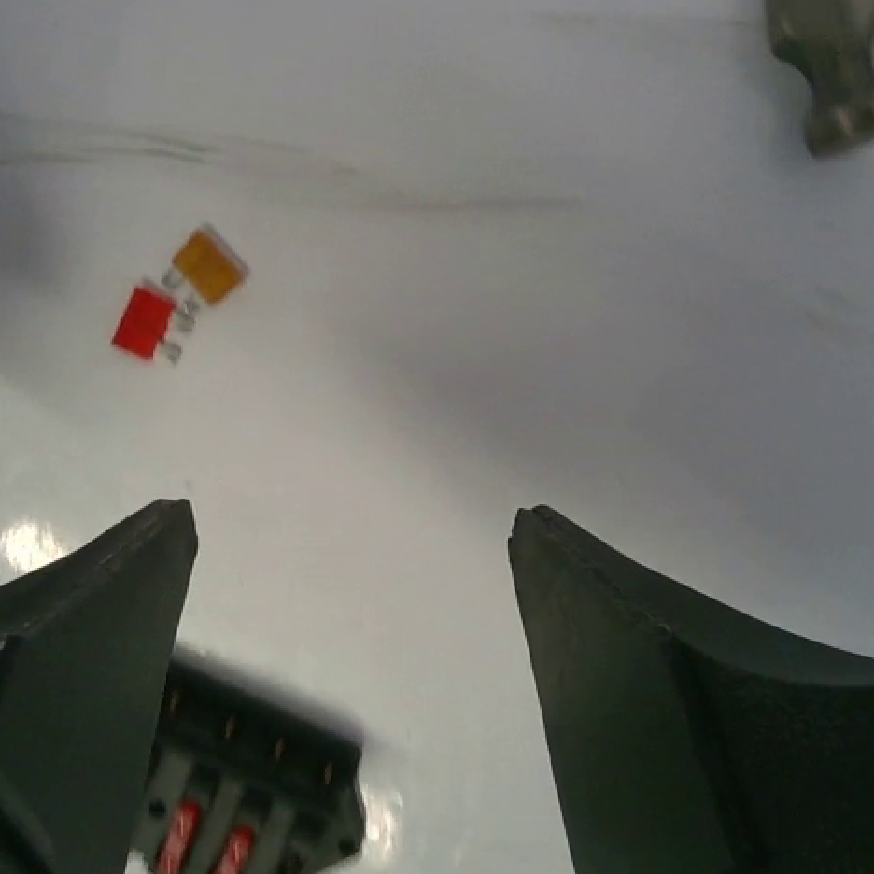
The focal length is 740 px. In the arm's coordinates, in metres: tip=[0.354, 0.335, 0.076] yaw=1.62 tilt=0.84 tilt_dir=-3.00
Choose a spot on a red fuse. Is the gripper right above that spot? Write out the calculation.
Red fuse: at (183, 835)
Going straight down, the gripper lands at: (368, 483)
Gap right in the picture ~ -0.045 m
Gap up in the picture ~ -0.090 m
Picture right, in the arm's axes = (cos(yaw), sin(yaw)) = (cos(1.62), sin(1.62)) = (-0.049, 0.999)
Picture up, in the arm's axes = (-sin(yaw), cos(yaw)) = (-0.999, -0.049)
Move = gap right * picture right + gap up * picture up = -0.045 * (-0.049, 0.999) + (-0.090) * (-0.999, -0.049) = (0.092, -0.041) m
New position = tip + move = (0.354, 0.335) + (0.092, -0.041) = (0.446, 0.294) m
Distance to move = sqrt(0.092**2 + (-0.041)**2) = 0.101 m
Lined up (within 0.02 m)? 0.101 >= 0.02, so no
